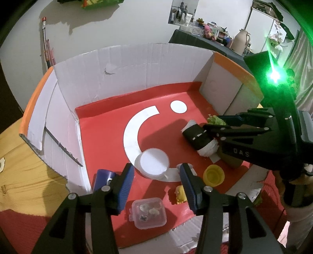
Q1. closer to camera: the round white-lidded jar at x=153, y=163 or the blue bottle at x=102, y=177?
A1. the blue bottle

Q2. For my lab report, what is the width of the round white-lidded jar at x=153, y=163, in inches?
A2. roughly 1.5 inches

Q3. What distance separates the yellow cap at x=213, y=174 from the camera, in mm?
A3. roughly 147 millimetres

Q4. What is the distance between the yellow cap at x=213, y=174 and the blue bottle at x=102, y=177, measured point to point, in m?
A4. roughly 0.140 metres

